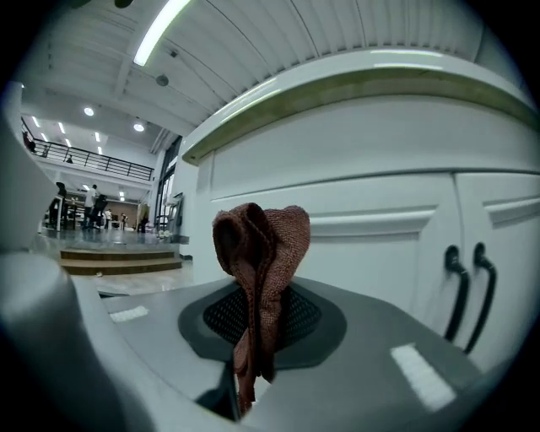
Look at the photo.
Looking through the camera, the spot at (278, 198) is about 13 centimeters away.
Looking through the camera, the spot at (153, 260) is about 144 centimeters away.
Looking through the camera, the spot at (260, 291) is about 7 centimeters away.
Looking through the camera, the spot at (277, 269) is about 7 centimeters away.
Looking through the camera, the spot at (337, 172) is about 10 centimeters away.
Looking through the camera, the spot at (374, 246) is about 9 centimeters away.
